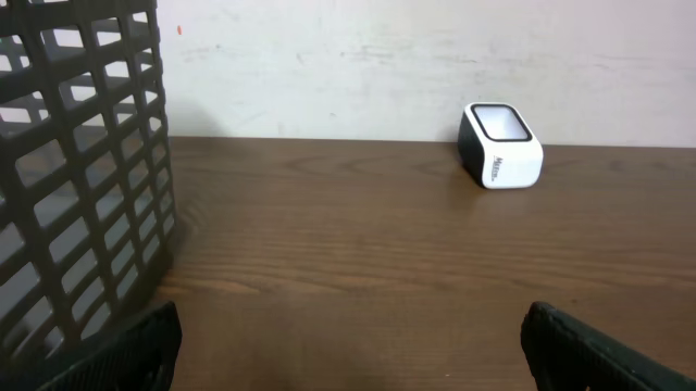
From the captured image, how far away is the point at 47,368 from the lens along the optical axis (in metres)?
0.060

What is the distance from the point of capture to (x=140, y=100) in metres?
0.241

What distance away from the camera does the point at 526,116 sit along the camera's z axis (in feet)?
2.008

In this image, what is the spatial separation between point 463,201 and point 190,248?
1.087 feet

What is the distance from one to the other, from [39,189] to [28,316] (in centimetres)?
6.3

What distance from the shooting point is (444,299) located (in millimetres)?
320

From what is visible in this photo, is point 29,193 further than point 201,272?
No

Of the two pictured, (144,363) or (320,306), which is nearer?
(144,363)

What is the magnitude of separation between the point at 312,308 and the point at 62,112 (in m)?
0.221

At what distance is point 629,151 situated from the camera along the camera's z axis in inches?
24.84

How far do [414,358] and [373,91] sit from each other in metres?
0.422

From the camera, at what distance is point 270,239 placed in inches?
15.01

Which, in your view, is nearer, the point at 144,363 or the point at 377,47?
the point at 144,363

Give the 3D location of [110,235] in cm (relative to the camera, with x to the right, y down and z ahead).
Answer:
(-15.8, 2.5, 23.0)

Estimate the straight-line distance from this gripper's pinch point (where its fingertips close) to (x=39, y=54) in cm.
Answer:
17.5

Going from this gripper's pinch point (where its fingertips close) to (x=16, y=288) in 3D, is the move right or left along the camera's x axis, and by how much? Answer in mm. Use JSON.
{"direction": "left", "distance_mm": 151}

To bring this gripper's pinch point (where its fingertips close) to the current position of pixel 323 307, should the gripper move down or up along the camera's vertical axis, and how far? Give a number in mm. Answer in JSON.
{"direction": "down", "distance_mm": 63}

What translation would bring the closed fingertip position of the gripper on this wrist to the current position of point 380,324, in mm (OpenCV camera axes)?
(26, 73, 199)

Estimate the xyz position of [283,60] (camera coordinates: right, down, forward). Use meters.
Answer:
(-0.102, -0.208, 0.536)

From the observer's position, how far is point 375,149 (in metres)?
0.585

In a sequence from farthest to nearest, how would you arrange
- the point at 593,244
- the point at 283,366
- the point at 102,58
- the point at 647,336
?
the point at 593,244, the point at 647,336, the point at 283,366, the point at 102,58

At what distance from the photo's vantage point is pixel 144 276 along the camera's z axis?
28.4cm

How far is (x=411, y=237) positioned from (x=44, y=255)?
311 mm

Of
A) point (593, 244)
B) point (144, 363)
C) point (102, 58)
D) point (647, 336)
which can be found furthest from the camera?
point (593, 244)

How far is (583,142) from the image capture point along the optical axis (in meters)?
0.646

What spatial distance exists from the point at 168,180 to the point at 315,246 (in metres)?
0.155

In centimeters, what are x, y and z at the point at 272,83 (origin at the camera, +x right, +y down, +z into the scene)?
(-12.2, -17.8, 55.3)
